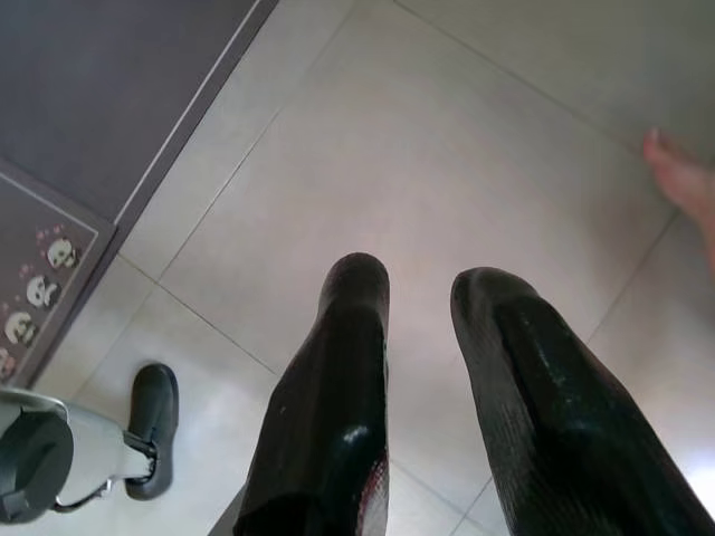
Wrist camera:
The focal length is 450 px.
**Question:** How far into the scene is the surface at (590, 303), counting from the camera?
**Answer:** 65.5 cm or so.

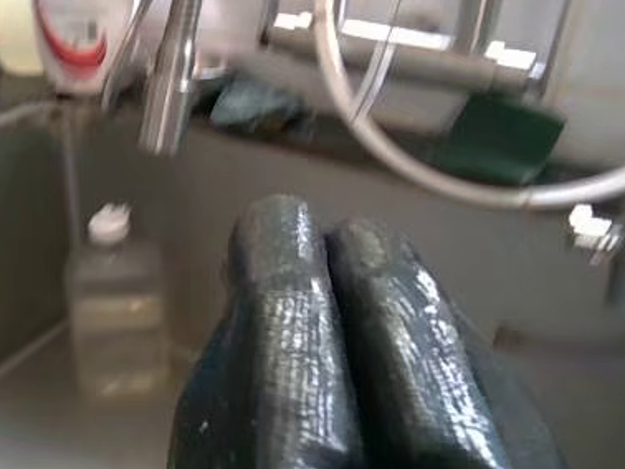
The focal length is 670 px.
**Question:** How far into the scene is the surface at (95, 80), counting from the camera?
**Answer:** 51.9 cm or so.

